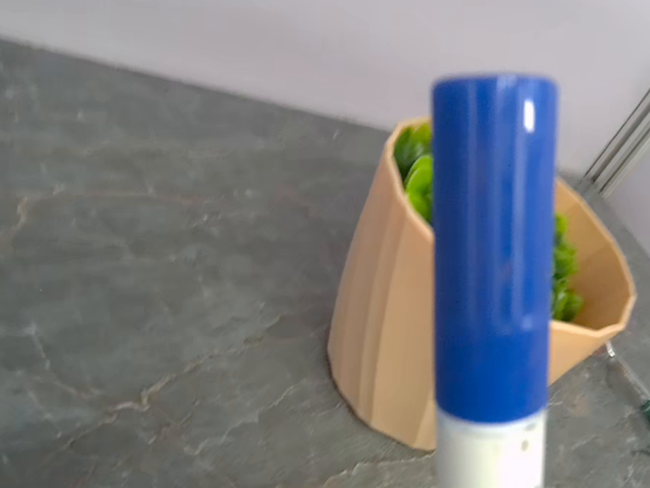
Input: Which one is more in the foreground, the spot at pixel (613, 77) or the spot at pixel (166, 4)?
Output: the spot at pixel (166, 4)
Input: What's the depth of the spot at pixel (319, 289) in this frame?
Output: 32.1 centimeters
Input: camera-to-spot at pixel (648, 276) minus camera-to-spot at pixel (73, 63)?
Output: 12.2 centimeters
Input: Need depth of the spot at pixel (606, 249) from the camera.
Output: 23.9 centimeters
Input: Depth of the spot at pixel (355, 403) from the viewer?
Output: 25.6 centimeters
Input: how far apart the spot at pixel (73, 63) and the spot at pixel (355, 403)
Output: 28.0 centimeters
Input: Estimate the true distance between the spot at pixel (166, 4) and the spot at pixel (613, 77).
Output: 50.0 centimeters
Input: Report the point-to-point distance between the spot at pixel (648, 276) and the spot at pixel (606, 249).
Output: 35.9 centimeters
